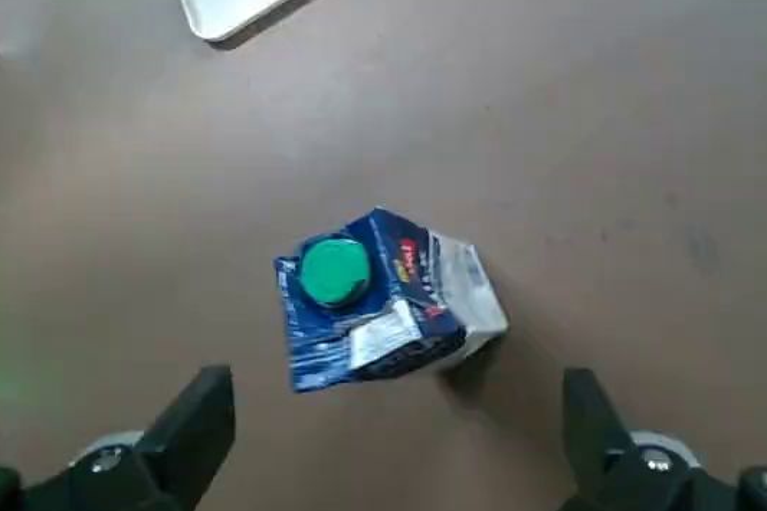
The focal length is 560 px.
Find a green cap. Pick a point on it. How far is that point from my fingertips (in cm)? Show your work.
Where the fingertips would meet: at (403, 373), depth: about 15.6 cm
Green cap: at (330, 271), depth: about 26.9 cm
Ahead = object depth - fingertip depth = 26.9 - 15.6 = 11.3 cm
Right of the fingertips: about -4.1 cm
Down from the fingertips: about -1.0 cm
Distance = sqrt(ahead^2 + right^2 + down^2) = sqrt(11.3^2 + (-4.1)^2 + (-1.0)^2) = 12.1 cm
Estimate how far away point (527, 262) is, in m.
0.432
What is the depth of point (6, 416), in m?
0.527
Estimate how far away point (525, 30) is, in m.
0.483
